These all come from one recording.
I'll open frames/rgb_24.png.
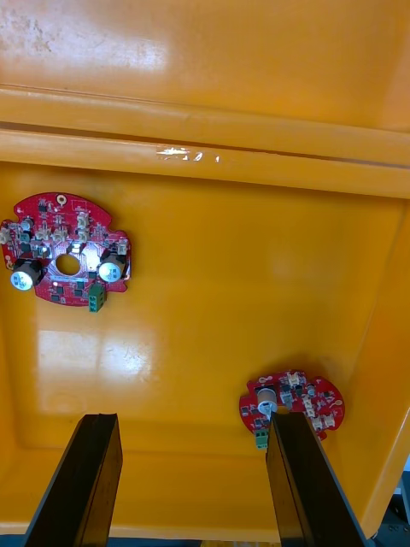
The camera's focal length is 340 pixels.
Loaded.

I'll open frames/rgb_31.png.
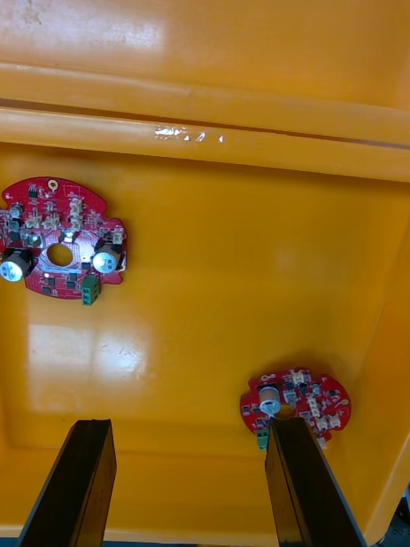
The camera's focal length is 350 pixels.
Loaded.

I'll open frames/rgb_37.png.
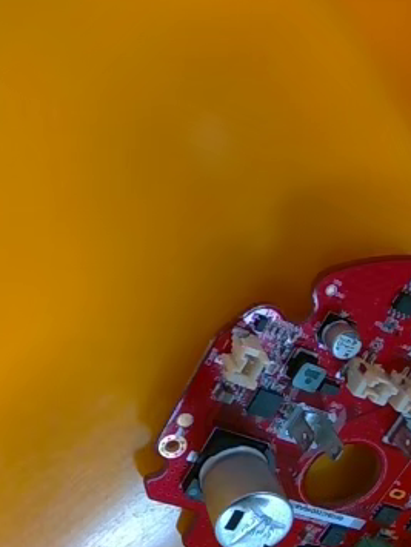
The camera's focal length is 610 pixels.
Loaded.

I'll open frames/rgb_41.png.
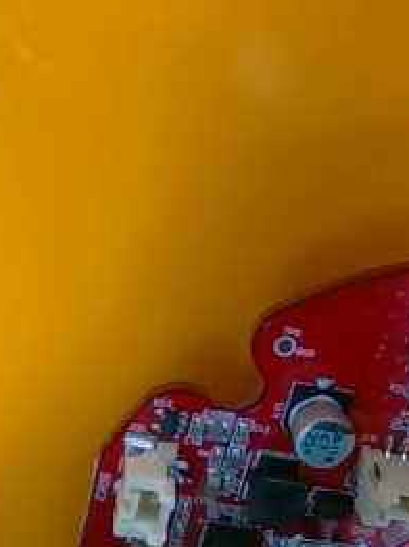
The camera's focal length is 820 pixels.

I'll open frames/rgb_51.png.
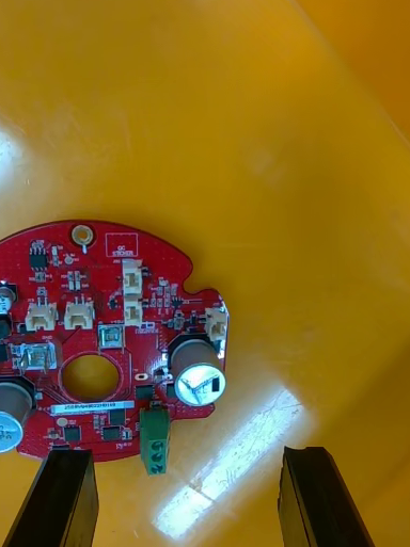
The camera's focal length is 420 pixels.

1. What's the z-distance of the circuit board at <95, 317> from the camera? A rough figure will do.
~13 cm
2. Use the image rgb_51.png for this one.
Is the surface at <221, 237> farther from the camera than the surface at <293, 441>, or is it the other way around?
the surface at <293, 441>
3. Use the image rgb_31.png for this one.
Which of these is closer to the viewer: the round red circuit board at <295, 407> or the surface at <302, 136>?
the surface at <302, 136>
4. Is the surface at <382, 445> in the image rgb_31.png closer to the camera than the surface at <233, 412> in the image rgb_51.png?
no
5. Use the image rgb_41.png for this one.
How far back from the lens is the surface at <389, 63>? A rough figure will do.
~10 cm
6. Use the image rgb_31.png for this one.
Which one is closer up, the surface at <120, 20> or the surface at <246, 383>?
the surface at <120, 20>
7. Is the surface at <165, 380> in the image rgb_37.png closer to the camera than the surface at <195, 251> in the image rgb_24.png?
yes
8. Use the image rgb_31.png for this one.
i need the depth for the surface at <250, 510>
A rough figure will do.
~29 cm
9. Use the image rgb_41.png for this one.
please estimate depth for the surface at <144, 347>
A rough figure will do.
~10 cm
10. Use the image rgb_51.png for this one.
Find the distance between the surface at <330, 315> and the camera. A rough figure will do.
~16 cm
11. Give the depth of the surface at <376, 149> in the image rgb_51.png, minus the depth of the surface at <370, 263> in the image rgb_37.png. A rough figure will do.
3 cm
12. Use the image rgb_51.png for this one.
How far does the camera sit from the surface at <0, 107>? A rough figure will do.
~12 cm
